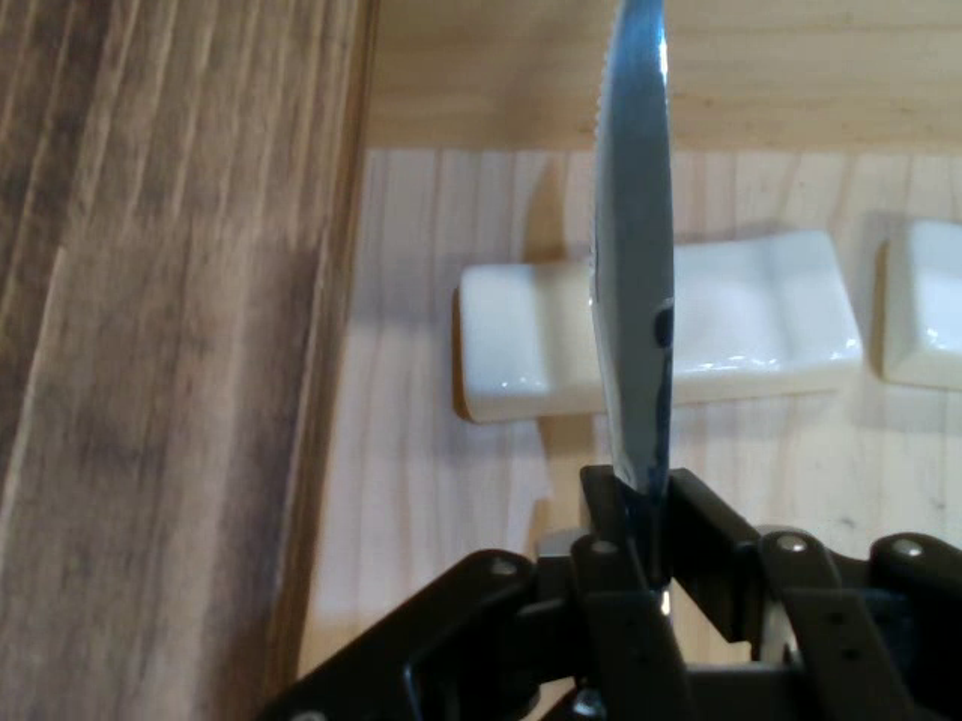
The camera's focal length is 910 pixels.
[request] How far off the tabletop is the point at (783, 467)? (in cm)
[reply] It's 0.0cm up.
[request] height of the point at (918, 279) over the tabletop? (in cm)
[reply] Its height is 1.8cm.
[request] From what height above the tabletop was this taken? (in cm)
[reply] It's 25.2cm up.
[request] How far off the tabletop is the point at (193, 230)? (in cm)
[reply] Its height is 11.0cm.
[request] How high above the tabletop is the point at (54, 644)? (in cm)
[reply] It's 11.2cm up.
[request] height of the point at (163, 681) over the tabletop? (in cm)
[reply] It's 11.1cm up.
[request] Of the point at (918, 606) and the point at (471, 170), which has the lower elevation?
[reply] The point at (471, 170) is lower.
